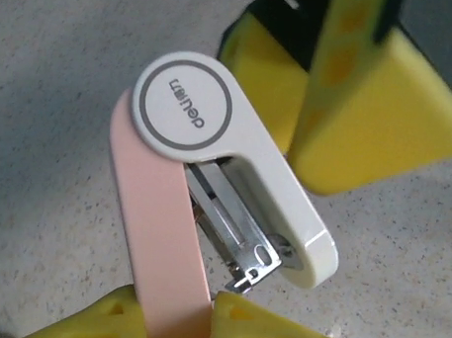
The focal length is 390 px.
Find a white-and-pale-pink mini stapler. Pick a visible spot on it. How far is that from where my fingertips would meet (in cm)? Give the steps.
Where the fingertips would meet: at (178, 315), depth ≈ 9.3 cm
White-and-pale-pink mini stapler: at (196, 155), depth ≈ 8.3 cm
Forward = object depth − fingertip depth = 8.3 − 9.3 = -1.0 cm
Right of the fingertips ≈ 0.4 cm
Down from the fingertips ≈ -3.8 cm
Total distance = √(forward² + right² + down²) = √((-1.0)² + 0.4² + (-3.8)²) = 3.9 cm
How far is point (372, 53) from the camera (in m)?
0.08
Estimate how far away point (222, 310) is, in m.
0.08
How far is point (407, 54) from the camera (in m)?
0.08
